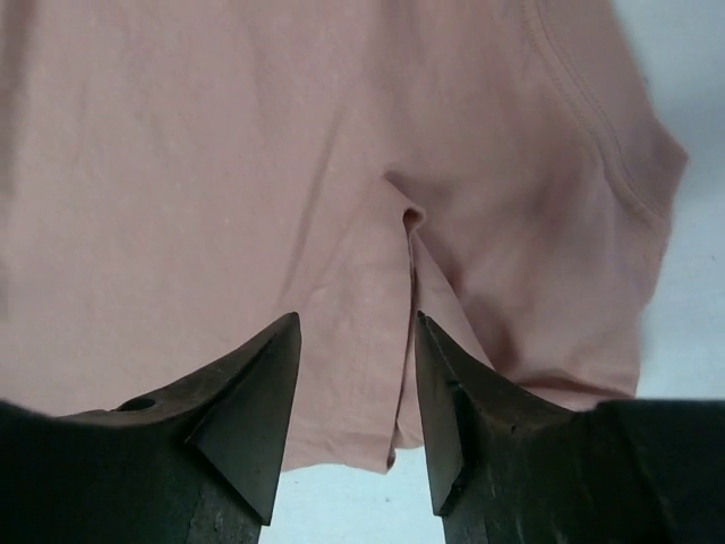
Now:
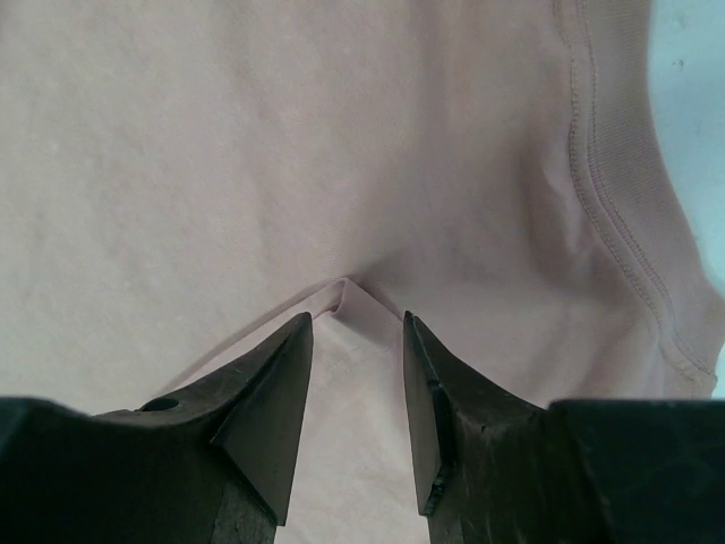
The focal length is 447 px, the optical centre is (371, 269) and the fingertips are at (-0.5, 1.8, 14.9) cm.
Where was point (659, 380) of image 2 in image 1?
[610, 219]
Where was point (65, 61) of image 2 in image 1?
out of view
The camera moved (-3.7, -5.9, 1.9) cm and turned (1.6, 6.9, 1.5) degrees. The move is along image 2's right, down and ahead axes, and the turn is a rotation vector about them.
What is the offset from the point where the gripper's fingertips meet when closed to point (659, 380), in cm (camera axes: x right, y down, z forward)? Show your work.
In image 1: (610, 219)
Lens distortion: small
With the camera's turn undone = (610, 219) rotated by (-1.6, -6.9, -1.5) degrees = (543, 229)
Disparity in y = 229 - 380 = -151 px
Pixels from centre = 229 - 269 = -40 px
Depth = (focal length × move down - pixels from centre × move ahead) / disparity = (447 × (-5.9) - (-40) × 1.9) / (-151) = (-2637.3 - (-76)) / (-151) = -2561.3 / (-151) = 17.0 cm
Right of the camera ≈ 11.1 cm
Down from the camera ≈ 4.3 cm
Offset = (right, down, depth) - fingertips = (11.1, 4.3, 17.0) - (-0.5, 1.8, 14.9) = (11.6, 2.5, 2.1) cm
Is that point where the fingertips would close? no
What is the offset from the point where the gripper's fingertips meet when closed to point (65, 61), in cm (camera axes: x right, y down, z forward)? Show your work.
In image 1: out of view, so can't triangulate
Depth ≈ 15.4 cm
Right of the camera ≈ -10.7 cm
Down from the camera ≈ -7.3 cm
Offset = (right, down, depth) - fingertips = (-10.7, -7.3, 15.4) - (-0.5, 1.8, 14.9) = (-10.2, -9.1, 0.5) cm
Is that point where the fingertips would close? no
